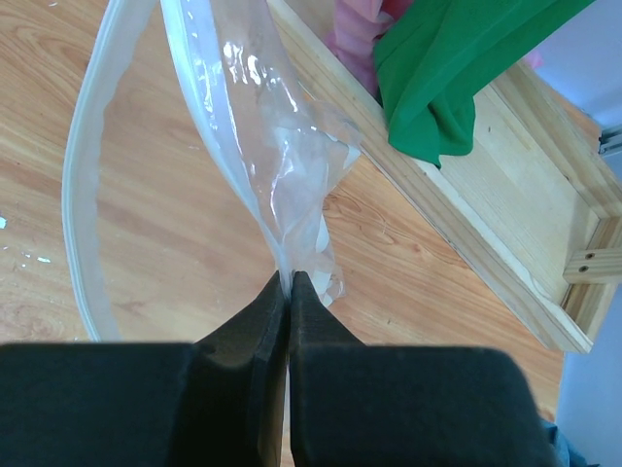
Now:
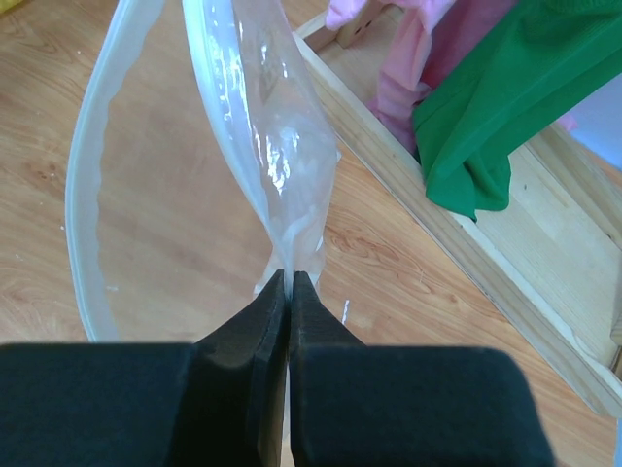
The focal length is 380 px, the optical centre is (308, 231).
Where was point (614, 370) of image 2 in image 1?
[565, 307]
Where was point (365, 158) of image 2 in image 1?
[323, 101]
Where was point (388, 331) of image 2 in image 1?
[351, 285]
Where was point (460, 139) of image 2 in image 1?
[425, 78]
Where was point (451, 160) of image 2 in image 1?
[415, 102]
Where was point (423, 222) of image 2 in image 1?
[386, 170]
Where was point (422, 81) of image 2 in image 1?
[383, 10]
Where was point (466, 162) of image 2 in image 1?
[430, 105]
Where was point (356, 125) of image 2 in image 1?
[311, 64]
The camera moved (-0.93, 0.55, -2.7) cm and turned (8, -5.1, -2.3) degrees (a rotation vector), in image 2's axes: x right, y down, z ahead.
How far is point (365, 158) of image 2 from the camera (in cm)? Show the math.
Same point in image 1: (323, 101)
Lens distortion: small
Without the rotation = (323, 101) rotated by (-8, 5.1, 2.3) degrees = (360, 159)
Parallax in x = 360 − 365 = -5 px, too small to triangulate
Depth ≈ 43.3 cm
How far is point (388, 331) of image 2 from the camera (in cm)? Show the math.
Same point in image 1: (351, 285)
Lens distortion: small
Without the rotation = (351, 285) rotated by (-8, 5.1, 2.3) degrees = (384, 344)
Parallax in y = 344 − 331 = 13 px
Pixels from centre = 344 − 231 = 113 px
Depth = (focal length × move down − pixels from centre × move ahead) / parallax = (380 × 0.55 − 113 × (-2.7)) / 13 = (209 − (-305.1)) / 13 = 514.1 / 13 = 39.5 cm
